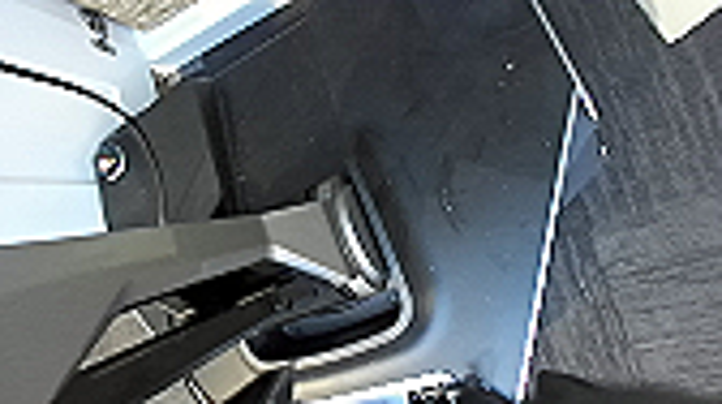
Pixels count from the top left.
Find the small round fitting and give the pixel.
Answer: (109,165)
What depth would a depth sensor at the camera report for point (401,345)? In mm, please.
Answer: 397
